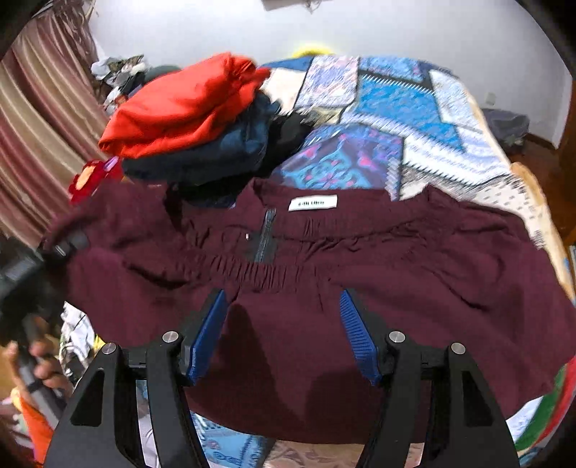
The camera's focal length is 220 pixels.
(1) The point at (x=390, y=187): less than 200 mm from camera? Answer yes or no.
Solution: No.
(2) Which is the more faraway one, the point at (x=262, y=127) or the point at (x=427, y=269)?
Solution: The point at (x=262, y=127).
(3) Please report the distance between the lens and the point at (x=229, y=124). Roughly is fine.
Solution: 255 mm.
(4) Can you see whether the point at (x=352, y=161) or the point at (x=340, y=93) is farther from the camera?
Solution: The point at (x=340, y=93).
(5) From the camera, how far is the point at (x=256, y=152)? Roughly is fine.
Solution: 278 mm.
